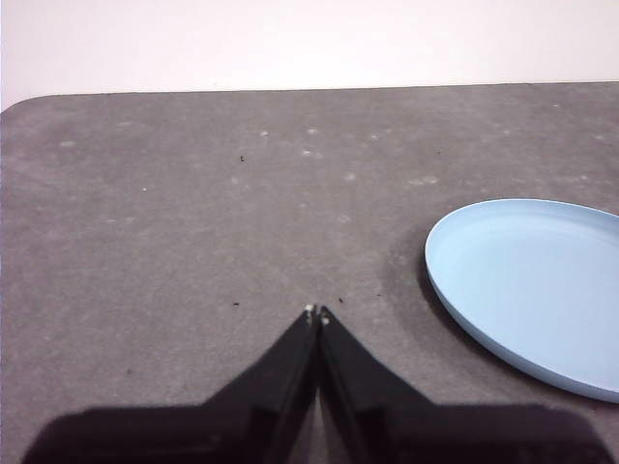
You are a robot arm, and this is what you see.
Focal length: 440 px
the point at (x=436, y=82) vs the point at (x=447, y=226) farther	The point at (x=436, y=82).
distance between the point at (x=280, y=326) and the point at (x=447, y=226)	157 millimeters.
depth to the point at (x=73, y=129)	580 millimeters.
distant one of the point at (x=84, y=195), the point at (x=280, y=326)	The point at (x=84, y=195).
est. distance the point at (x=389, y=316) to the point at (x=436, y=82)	600 millimeters.
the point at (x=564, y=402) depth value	242 millimeters.
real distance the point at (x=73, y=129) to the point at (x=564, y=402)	613 millimeters.
